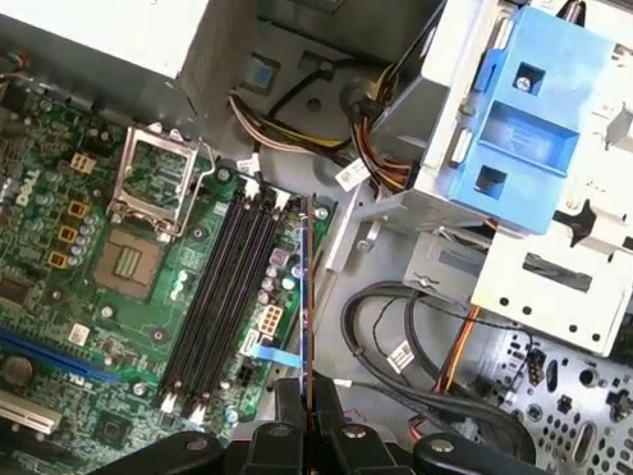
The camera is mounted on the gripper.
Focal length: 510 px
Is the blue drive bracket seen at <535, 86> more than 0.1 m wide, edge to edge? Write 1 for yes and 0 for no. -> 0
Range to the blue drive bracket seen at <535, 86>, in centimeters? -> 19.8
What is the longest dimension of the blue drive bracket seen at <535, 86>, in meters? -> 0.082
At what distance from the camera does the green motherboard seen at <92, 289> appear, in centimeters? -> 34.4
